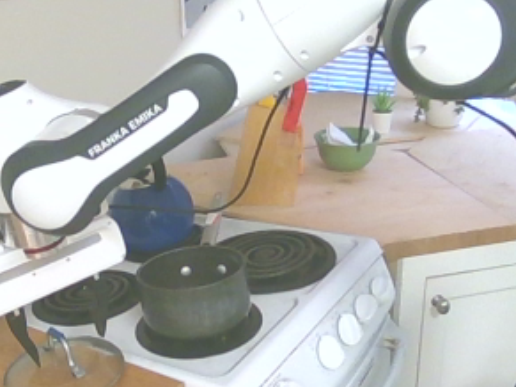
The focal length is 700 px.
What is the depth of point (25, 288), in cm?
84.4
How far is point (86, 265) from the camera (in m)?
0.88
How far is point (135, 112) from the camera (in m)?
0.63
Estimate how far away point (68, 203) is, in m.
0.67
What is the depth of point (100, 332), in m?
0.93
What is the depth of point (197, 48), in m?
0.63
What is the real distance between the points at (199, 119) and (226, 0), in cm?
11.3
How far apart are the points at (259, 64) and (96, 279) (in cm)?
39.0
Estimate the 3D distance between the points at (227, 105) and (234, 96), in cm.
1.0
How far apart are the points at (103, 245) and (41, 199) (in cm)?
22.4
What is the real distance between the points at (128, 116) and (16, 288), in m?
0.31
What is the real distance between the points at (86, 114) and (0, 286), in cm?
23.4
